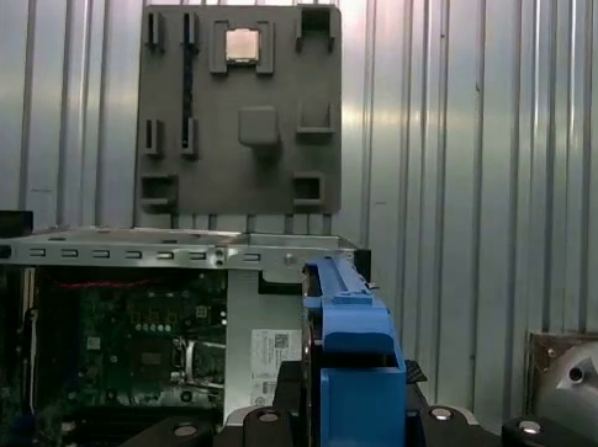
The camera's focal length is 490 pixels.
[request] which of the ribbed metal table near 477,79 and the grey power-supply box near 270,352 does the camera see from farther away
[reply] the ribbed metal table
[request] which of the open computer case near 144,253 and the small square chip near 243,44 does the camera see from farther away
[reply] the small square chip
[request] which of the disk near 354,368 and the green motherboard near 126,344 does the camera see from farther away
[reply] the green motherboard
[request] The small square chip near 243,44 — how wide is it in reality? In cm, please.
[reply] 3.3 centimetres
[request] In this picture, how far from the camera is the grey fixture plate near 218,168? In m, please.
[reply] 0.509 metres
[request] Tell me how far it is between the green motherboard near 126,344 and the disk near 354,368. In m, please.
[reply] 0.434 metres
